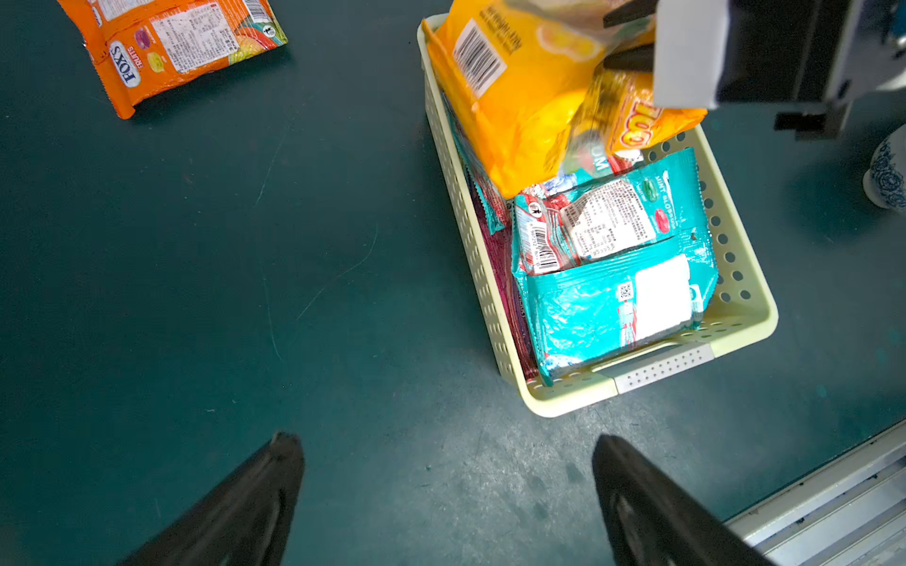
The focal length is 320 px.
From the hand's current position, the basket located at column 568, row 400 is to the right.
The approach depth from the fingertips to the basket located at column 568, row 400 is about 87 millimetres.
